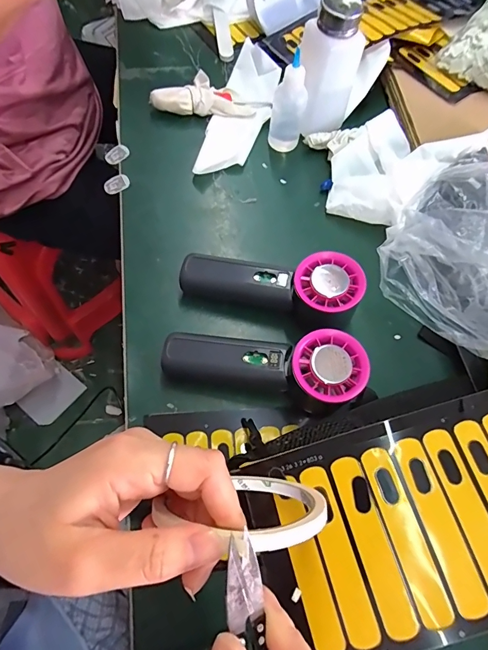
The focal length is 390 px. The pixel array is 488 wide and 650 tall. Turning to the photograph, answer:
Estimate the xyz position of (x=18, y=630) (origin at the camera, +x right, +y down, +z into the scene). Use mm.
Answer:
(-164, 222, 285)

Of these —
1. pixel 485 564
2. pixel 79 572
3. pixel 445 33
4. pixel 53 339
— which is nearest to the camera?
pixel 79 572

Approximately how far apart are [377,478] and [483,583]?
71mm

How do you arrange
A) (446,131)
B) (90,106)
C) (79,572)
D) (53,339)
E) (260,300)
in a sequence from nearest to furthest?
(79,572)
(260,300)
(446,131)
(90,106)
(53,339)

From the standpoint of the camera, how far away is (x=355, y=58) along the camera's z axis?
15.44 inches

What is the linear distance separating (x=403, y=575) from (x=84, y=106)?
0.71 metres

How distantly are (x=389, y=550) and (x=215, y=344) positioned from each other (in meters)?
0.18

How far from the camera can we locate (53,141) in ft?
1.81

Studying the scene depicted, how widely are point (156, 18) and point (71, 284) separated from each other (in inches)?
29.94

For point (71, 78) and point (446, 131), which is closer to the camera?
point (446, 131)

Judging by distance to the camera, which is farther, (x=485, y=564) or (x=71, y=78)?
(x=71, y=78)

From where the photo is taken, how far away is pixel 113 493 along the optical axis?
0.516 ft

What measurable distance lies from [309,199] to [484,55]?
0.27m

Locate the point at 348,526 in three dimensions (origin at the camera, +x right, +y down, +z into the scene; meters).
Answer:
(0.060, 0.117, 0.227)

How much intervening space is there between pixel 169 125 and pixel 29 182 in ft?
0.73

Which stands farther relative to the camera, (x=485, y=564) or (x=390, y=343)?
(x=390, y=343)

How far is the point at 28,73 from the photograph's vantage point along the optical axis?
19.68 inches

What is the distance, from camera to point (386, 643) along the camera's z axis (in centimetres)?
20.4

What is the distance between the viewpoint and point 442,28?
49.4 centimetres

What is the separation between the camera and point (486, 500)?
22.4 centimetres

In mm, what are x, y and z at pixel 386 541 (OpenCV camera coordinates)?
(80, 122, 220)

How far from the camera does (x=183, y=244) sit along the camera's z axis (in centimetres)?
39.3

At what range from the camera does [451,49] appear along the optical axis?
18.33 inches
